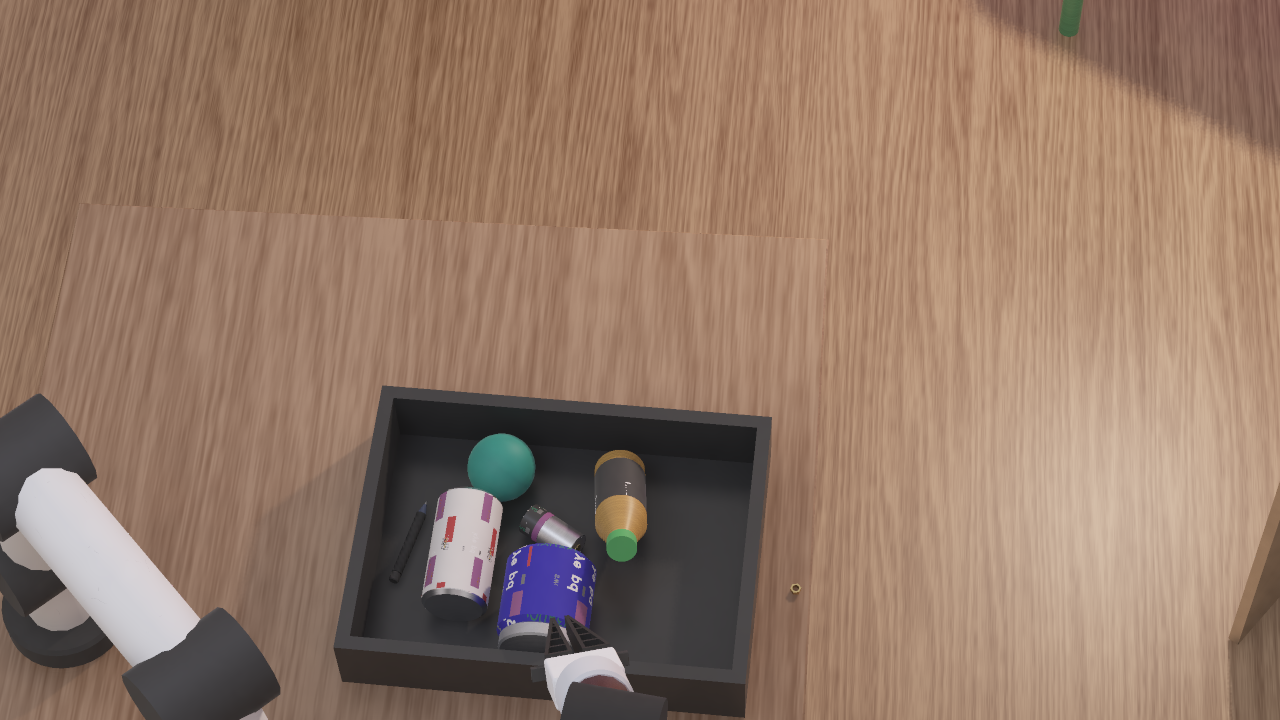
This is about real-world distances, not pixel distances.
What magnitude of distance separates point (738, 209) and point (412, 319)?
0.902 metres

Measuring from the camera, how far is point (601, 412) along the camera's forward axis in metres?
2.899

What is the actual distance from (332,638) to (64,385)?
42.7 cm

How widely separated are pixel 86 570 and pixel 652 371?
0.743 meters

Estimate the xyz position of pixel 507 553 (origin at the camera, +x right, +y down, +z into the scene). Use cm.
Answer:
(-13.4, 19.6, 289.7)

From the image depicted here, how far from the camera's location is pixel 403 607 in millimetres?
2867

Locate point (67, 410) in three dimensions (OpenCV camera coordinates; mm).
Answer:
(-602, 53, 3005)

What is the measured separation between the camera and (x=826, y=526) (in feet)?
11.795

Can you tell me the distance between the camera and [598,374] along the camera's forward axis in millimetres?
3012

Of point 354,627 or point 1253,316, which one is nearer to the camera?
point 354,627

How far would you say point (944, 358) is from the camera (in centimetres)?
372.4

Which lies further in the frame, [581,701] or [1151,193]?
[1151,193]

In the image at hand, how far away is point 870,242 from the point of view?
12.550 feet

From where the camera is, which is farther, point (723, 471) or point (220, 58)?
point (220, 58)

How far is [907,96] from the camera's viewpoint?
155.70 inches

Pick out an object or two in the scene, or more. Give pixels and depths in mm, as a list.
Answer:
- ball [501, 466]: 2877 mm
- jar [543, 594]: 2770 mm

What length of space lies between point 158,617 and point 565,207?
1.503m

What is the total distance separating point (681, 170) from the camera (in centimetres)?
389.7
